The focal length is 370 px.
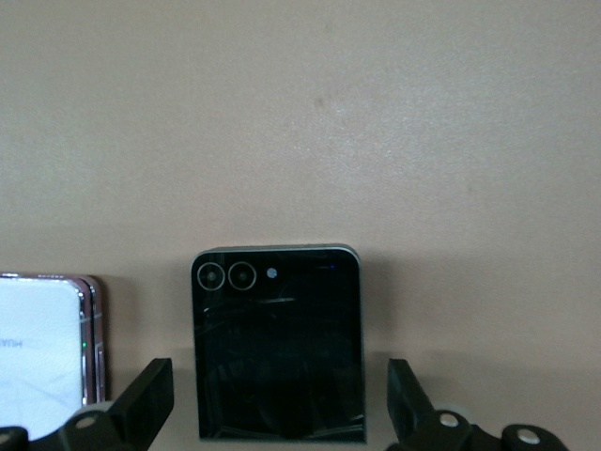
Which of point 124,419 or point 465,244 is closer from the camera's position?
point 124,419

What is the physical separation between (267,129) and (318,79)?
0.101 feet

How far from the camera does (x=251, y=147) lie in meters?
0.16

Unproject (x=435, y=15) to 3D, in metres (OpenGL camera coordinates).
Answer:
(0.055, 0.089, -0.150)

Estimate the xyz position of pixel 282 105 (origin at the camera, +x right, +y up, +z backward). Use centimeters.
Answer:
(-0.9, 5.4, -15.8)

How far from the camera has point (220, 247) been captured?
162 millimetres

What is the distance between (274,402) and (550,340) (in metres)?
0.12

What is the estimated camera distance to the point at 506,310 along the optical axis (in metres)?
0.15

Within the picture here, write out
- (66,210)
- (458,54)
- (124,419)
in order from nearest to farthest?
(124,419) → (458,54) → (66,210)

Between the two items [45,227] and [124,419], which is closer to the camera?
[124,419]

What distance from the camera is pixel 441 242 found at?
154 mm

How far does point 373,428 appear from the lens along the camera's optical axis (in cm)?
16.2

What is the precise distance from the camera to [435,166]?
15.3 cm

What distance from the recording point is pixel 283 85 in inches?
6.21

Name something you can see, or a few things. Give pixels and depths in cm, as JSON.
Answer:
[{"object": "small black phone", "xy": [279, 343], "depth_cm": 14.9}, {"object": "pale lilac-white phone", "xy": [38, 350], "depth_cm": 15.9}]

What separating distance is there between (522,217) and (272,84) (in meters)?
0.12

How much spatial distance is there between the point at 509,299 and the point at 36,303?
20.4 centimetres

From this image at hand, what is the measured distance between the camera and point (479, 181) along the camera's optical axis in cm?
15.1
